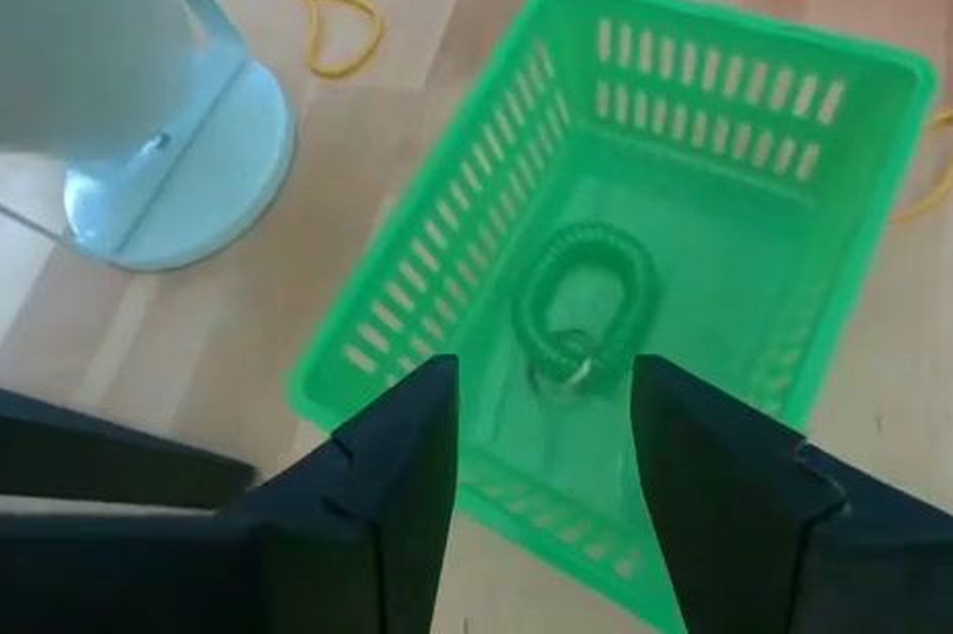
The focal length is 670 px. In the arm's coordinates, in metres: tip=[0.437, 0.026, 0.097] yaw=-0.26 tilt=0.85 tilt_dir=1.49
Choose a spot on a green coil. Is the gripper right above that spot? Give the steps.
Green coil: at (583, 311)
Spot straight below the gripper: (584, 489)
Gap right in the picture ≈ 0.004 m
Gap up in the picture ≈ 0.055 m
Picture right, in the arm's axes = (cos(yaw), sin(yaw)) = (cos(-0.26), sin(-0.26)) = (0.966, -0.257)
Picture up, in the arm's axes = (-sin(yaw), cos(yaw)) = (0.257, 0.966)
Move = gap right * picture right + gap up * picture up = 0.004 * (0.966, -0.257) + 0.055 * (0.257, 0.966) = (0.018, 0.052) m
New position = tip + move = (0.437, 0.026) + (0.018, 0.052) = (0.455, 0.078) m
Distance to move = sqrt(0.018^2 + 0.052^2) = 0.055 m
Lined up (within 0.02 m)? 0.055 >= 0.02, so no
